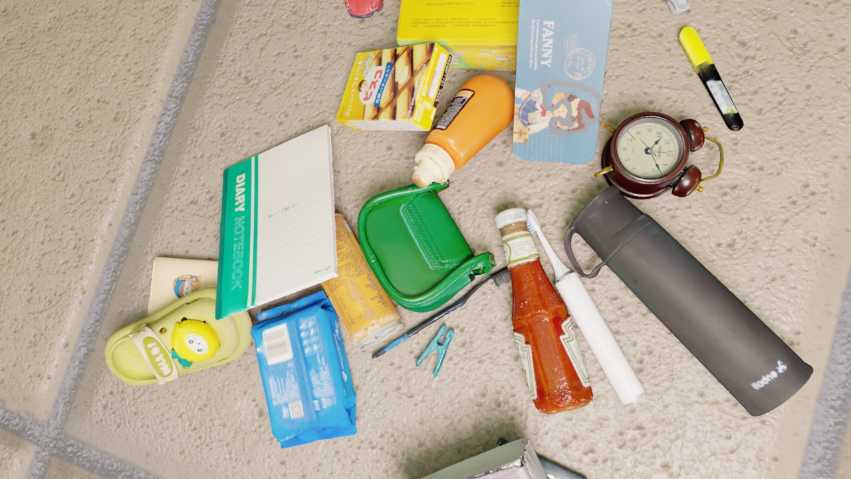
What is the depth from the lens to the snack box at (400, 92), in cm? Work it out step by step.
Edges: (336, 120), (451, 56)
Actual span parallel to the image plane ~ 14.6 cm
Apparent span = sqrt((451 - 336)**2 + (120 - 56)**2) = 132 px
Focal length ~ 610 px
Distance from the camera = focal length * actual span / apparent span = 610 * 14.6 / 132 = 67.5 cm
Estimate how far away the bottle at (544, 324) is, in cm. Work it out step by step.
Edges: (506, 209), (565, 411)
Actual span parallel to the image plane ~ 21.3 cm
Apparent span = sqrt((565 - 506)**2 + (411 - 209)**2) = 210 px
Distance from the camera = focal length * actual span / apparent span = 610 * 21.3 / 210 = 61.9 cm
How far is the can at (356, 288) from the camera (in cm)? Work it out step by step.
Edges: (335, 213), (398, 328)
Actual span parallel to the image plane ~ 14.3 cm
Apparent span = sqrt((398 - 335)**2 + (328 - 213)**2) = 131 px
Distance from the camera = focal length * actual span / apparent span = 610 * 14.3 / 131 = 66.6 cm
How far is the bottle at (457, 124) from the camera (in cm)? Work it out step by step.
Edges: (500, 78), (423, 188)
Actual span parallel to the image plane ~ 14.1 cm
Apparent span = sqrt((500 - 423)**2 + (188 - 78)**2) = 134 px
Distance from the camera = focal length * actual span / apparent span = 610 * 14.1 / 134 = 64.2 cm
